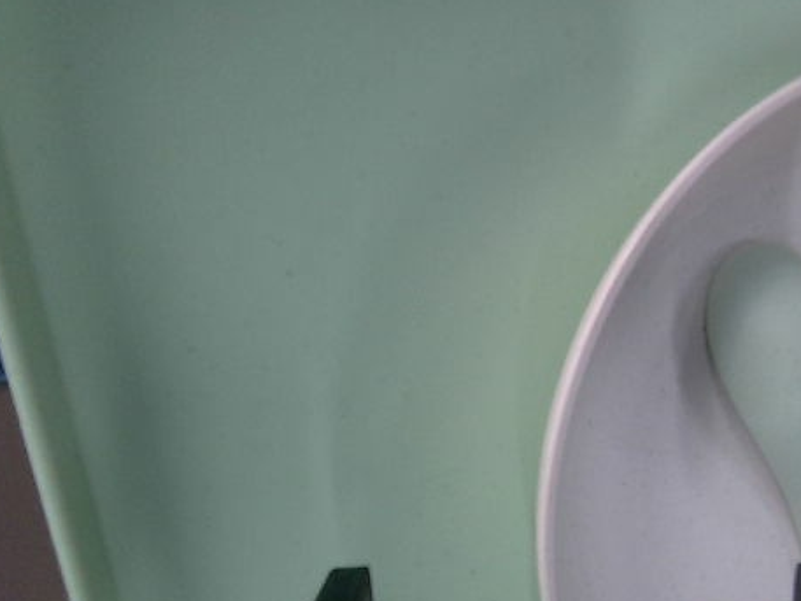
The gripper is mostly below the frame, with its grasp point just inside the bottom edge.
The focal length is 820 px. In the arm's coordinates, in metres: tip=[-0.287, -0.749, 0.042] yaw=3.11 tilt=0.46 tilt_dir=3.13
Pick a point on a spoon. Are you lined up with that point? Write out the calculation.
Spoon: at (784, 365)
Going straight down, the gripper lands at: (541, 565)
Error right in the image ≈ 0.065 m
Error up in the image ≈ 0.038 m
Image right, in the arm's axes = (cos(yaw), sin(yaw)) = (cos(3.11), sin(3.11)) = (-1.000, 0.032)
Image up, in the arm's axes = (-sin(yaw), cos(yaw)) = (-0.032, -1.000)
Move = error right × image right + error up × image up = 0.065 × (-1.000, 0.032) + 0.038 × (-0.032, -1.000) = (-0.066, -0.036) m
Goal = tip + move = (-0.287, -0.749) + (-0.066, -0.036) = (-0.353, -0.785) m
Distance to move = √((-0.066)² + (-0.036)²) = 0.075 m
Lined up (within 0.02 m)? 0.075 ≥ 0.02, so no
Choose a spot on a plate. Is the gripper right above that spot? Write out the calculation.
Plate: at (668, 549)
Going straight down, the gripper lands at: (541, 565)
Error right in the image ≈ 0.042 m
Error up in the image ≈ -0.010 m
Image right, in the arm's axes = (cos(yaw), sin(yaw)) = (cos(3.11), sin(3.11)) = (-1.000, 0.032)
Image up, in the arm's axes = (-sin(yaw), cos(yaw)) = (-0.032, -1.000)
Move = error right × image right + error up × image up = 0.042 × (-1.000, 0.032) + (-0.010) × (-0.032, -1.000) = (-0.042, 0.011) m
Goal = tip + move = (-0.287, -0.749) + (-0.042, 0.011) = (-0.329, -0.738) m
Distance to move = √((-0.042)² + 0.011²) = 0.043 m
Lined up (within 0.02 m)? 0.043 ≥ 0.02, so no
